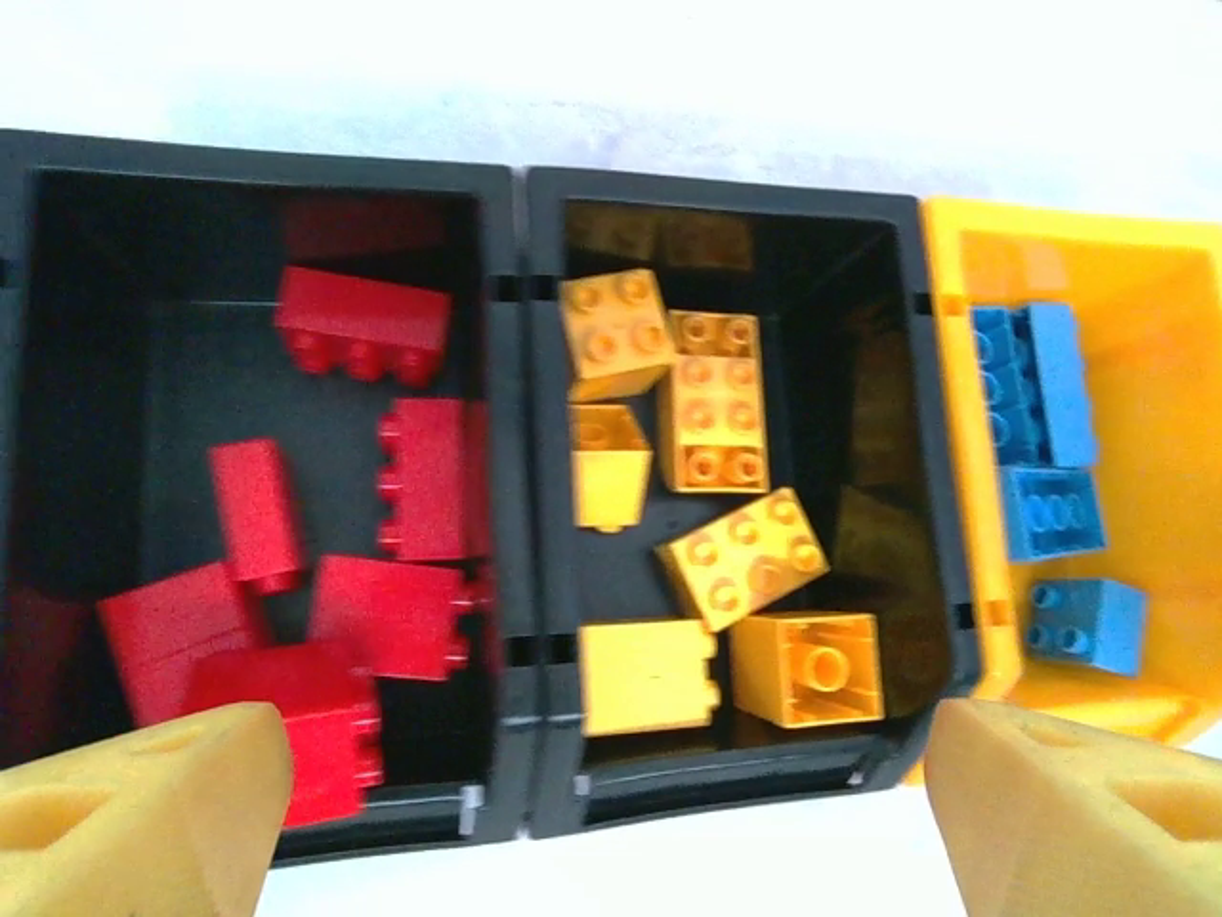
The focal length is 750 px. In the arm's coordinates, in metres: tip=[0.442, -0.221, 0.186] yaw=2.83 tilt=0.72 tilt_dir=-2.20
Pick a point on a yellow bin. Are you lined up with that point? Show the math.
Yellow bin: at (1138, 281)
Going straight down, the gripper lands at: (508, 693)
Offset right in the image ≈ 0.229 m
Offset up in the image ≈ 0.135 m
Image right, in the arm's axes = (cos(yaw), sin(yaw)) = (cos(2.83), sin(2.83)) = (-0.952, 0.307)
Image up, in the arm's axes = (-sin(yaw), cos(yaw)) = (-0.307, -0.952)
Move = offset right * image right + offset up * image up = 0.229 * (-0.952, 0.307) + 0.135 * (-0.307, -0.952) = (-0.259, -0.058) m
Target = tip + move = (0.442, -0.221) + (-0.259, -0.058) = (0.183, -0.279) m
Length of the move = sqrt((-0.259)^2 + (-0.058)^2) = 0.265 m
Lined up (within 0.02 m)? 0.265 >= 0.02, so no
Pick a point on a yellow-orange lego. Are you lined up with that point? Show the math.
Yellow-orange lego: at (753, 554)
Going straight down, the gripper lands at: (508, 693)
Offset right in the image ≈ 0.089 m
Offset up in the image ≈ 0.038 m
Image right, in the arm's axes = (cos(yaw), sin(yaw)) = (cos(2.83), sin(2.83)) = (-0.952, 0.307)
Image up, in the arm's axes = (-sin(yaw), cos(yaw)) = (-0.307, -0.952)
Move = offset right * image right + offset up * image up = 0.089 * (-0.952, 0.307) + 0.038 * (-0.307, -0.952) = (-0.096, -0.009) m
Target = tip + move = (0.442, -0.221) + (-0.096, -0.009) = (0.346, -0.230) m
Length of the move = sqrt((-0.096)^2 + (-0.009)^2) = 0.096 m
Lined up (within 0.02 m)? 0.096 >= 0.02, so no
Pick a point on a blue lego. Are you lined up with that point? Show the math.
Blue lego: at (1089, 621)
Going straight down, the gripper lands at: (508, 693)
Offset right in the image ≈ 0.217 m
Offset up in the image ≈ 0.014 m
Image right, in the arm's axes = (cos(yaw), sin(yaw)) = (cos(2.83), sin(2.83)) = (-0.952, 0.307)
Image up, in the arm's axes = (-sin(yaw), cos(yaw)) = (-0.307, -0.952)
Move = offset right * image right + offset up * image up = 0.217 * (-0.952, 0.307) + 0.014 * (-0.307, -0.952) = (-0.211, 0.053) m
Target = tip + move = (0.442, -0.221) + (-0.211, 0.053) = (0.231, -0.168) m
Length of the move = sqrt((-0.211)^2 + 0.053^2) = 0.218 m
Lined up (within 0.02 m)? 0.218 >= 0.02, so no
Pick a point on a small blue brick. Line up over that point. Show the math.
Small blue brick: at (1041, 323)
Going straight down, the gripper lands at: (508, 693)
Offset right in the image ≈ 0.207 m
Offset up in the image ≈ 0.125 m
Image right, in the arm's axes = (cos(yaw), sin(yaw)) = (cos(2.83), sin(2.83)) = (-0.952, 0.307)
Image up, in the arm's axes = (-sin(yaw), cos(yaw)) = (-0.307, -0.952)
Move = offset right * image right + offset up * image up = 0.207 * (-0.952, 0.307) + 0.125 * (-0.307, -0.952) = (-0.235, -0.055) m
Target = tip + move = (0.442, -0.221) + (-0.235, -0.055) = (0.207, -0.276) m
Length of the move = sqrt((-0.235)^2 + (-0.055)^2) = 0.241 m
Lined up before moving (within 0.02 m)? 0.241 >= 0.02, so no
